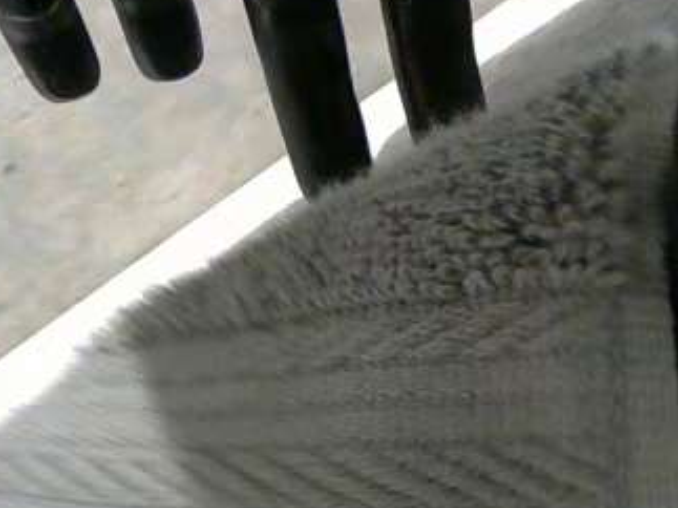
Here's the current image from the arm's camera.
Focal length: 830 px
Range to the spot at pixel 93,290?

0.607 m

Along the viewing direction, how far away is the spot at pixel 24,252?

0.593 m

In this picture, how far from the camera is the spot at pixel 110,292?

0.583 m

What distance is there between the spot at pixel 110,292 and the spot at pixel 124,93?

0.138 m

Work out how far the spot at pixel 28,122 is from the camera's viewpoint.

0.580 m

